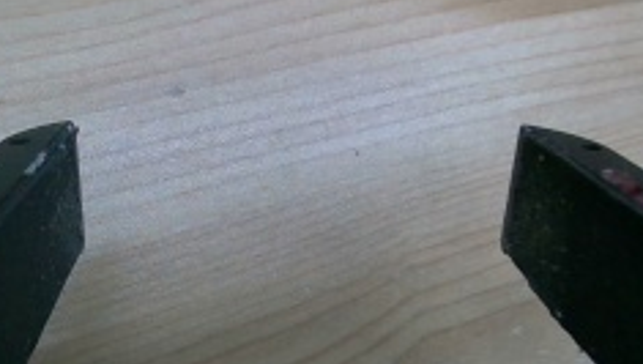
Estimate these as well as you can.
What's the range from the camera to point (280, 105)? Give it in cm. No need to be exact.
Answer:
Roughly 13 cm.
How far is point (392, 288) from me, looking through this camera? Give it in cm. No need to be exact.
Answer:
Around 12 cm.
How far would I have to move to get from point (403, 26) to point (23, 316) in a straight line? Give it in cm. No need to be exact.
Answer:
Best guess: 11 cm.
